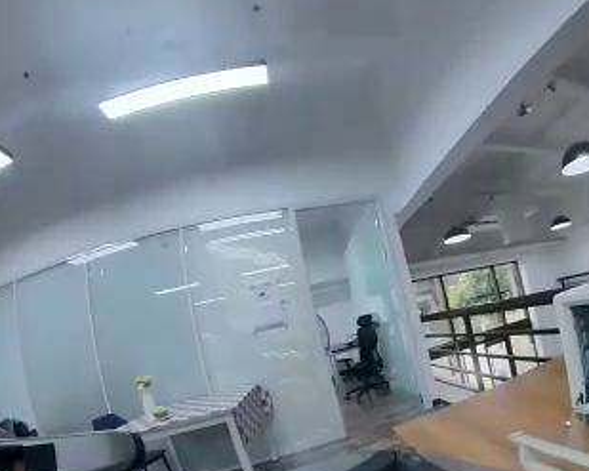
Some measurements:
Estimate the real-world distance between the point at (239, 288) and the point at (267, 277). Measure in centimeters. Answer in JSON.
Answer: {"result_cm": 30.2}
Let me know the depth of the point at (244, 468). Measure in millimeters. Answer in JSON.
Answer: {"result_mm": 1499}
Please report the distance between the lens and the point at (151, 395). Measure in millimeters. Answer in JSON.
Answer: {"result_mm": 2060}
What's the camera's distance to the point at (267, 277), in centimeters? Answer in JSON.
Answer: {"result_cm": 292.9}
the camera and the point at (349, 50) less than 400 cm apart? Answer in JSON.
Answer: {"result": true}
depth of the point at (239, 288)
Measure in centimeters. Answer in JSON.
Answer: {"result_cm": 291.4}
